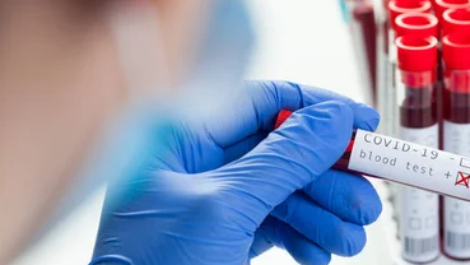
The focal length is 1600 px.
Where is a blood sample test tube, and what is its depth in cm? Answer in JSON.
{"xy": [462, 138], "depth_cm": 65.6}
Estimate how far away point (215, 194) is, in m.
0.584
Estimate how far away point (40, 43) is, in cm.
37.8
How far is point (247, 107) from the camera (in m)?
0.621
